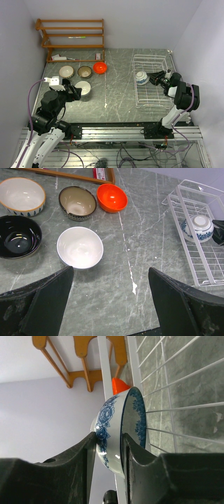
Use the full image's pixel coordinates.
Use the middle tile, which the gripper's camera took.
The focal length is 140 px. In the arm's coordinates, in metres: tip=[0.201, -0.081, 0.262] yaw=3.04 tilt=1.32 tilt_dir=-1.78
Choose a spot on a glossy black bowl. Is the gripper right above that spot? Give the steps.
Glossy black bowl: at (19, 236)
Going straight down, the gripper lands at: (77, 296)
Gap right in the picture ≈ -0.168 m
Gap up in the picture ≈ 0.136 m
Picture right, in the arm's axes = (cos(yaw), sin(yaw)) = (cos(3.04), sin(3.04)) = (-0.995, 0.101)
Picture up, in the arm's axes = (-sin(yaw), cos(yaw)) = (-0.101, -0.995)
Move = gap right · picture right + gap up · picture up = -0.168 · (-0.995, 0.101) + 0.136 · (-0.101, -0.995) = (0.153, -0.152) m
Goal = tip + move = (0.201, -0.081) + (0.153, -0.152) = (0.354, -0.233) m
Length of the move = √(0.153² + (-0.152)²) = 0.216 m
Lined up (within 0.02 m)? 0.216 ≥ 0.02, so no
